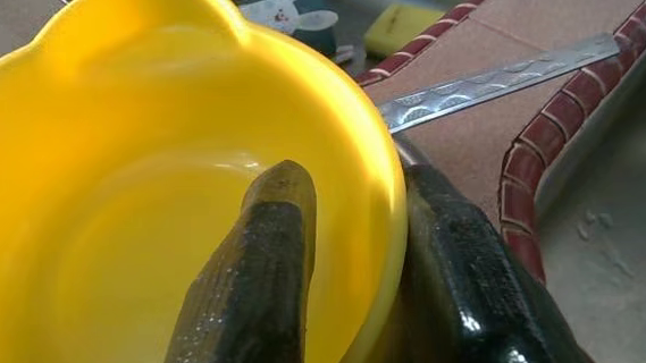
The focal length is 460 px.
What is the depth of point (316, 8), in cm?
40.3
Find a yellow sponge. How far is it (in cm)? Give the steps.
Location: (402, 22)
Edge pixels: (366, 50), (420, 7)
Span in pixels = √((420 - 366)² + (50 - 7)²) = 69 px
Real span ≈ 7.0 cm
Distance from the camera = focal length · real span / span in pixels = 460 · 7.0 / 69 = 46.7 cm
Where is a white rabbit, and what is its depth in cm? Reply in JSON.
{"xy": [278, 14], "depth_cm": 39.9}
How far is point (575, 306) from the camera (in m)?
0.295
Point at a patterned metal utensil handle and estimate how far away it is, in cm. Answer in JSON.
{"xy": [442, 99], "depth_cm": 20.1}
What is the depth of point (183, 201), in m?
0.155
